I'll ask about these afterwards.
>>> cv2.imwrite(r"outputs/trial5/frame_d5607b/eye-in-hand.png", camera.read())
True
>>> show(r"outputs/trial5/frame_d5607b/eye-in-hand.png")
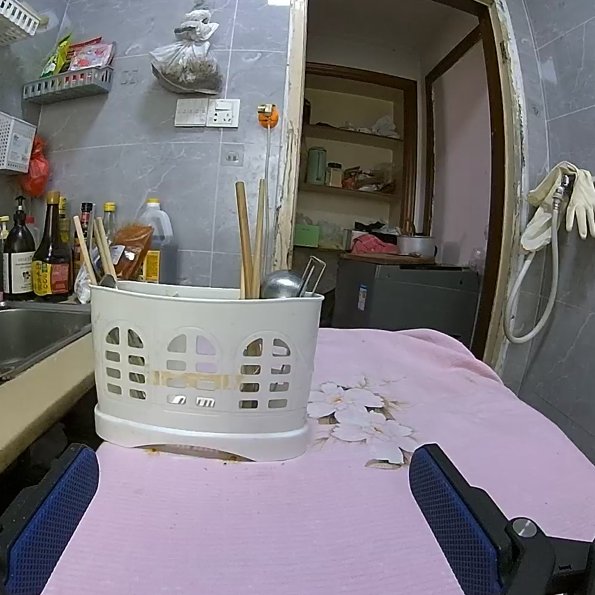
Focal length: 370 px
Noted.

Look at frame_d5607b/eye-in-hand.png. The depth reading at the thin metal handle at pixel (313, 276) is 0.301 m.
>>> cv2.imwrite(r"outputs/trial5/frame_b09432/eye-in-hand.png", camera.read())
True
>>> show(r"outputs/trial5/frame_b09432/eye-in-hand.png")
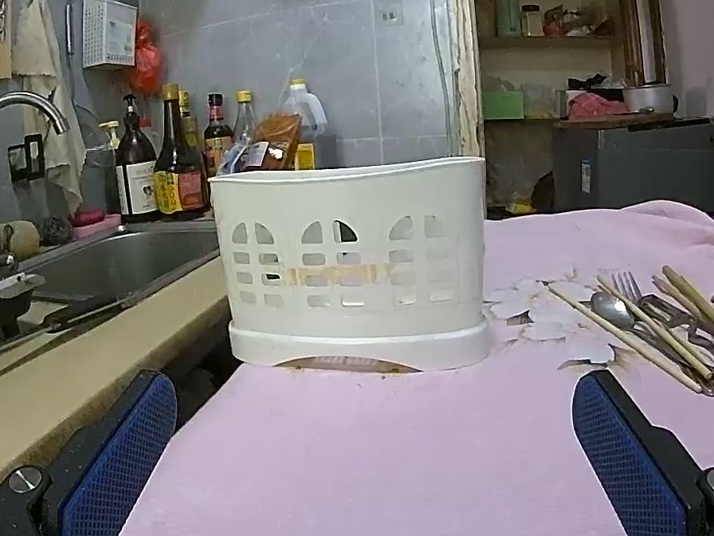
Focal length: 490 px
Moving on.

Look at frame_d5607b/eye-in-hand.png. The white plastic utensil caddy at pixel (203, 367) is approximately 0.176 m in width.
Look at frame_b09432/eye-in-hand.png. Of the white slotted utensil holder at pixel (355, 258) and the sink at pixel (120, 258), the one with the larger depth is the sink.
